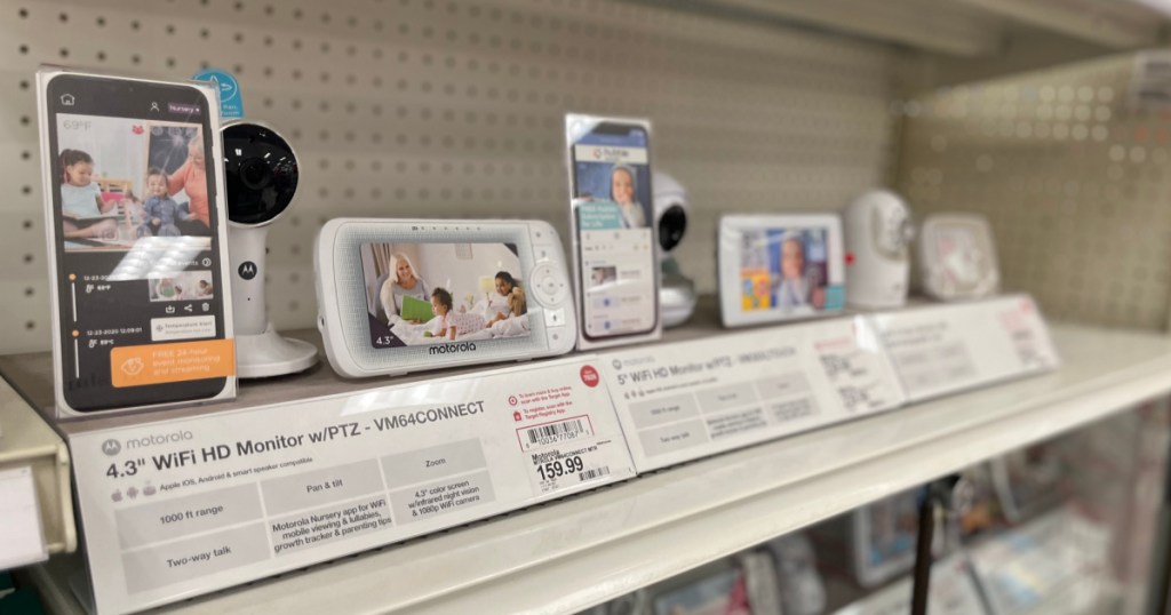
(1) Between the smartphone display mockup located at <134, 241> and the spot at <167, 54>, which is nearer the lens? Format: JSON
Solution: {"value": "smartphone display mockup located at <134, 241>"}
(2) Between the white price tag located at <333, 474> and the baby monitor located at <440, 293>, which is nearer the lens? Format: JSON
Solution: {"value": "white price tag"}
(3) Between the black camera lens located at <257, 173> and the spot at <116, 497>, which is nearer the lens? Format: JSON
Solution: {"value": "spot at <116, 497>"}
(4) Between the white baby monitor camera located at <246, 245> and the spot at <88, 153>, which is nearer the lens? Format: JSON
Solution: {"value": "spot at <88, 153>"}
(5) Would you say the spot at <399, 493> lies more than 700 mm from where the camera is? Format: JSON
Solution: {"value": false}
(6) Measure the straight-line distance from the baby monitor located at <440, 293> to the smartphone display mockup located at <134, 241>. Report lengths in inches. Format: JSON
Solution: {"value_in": 6.5}
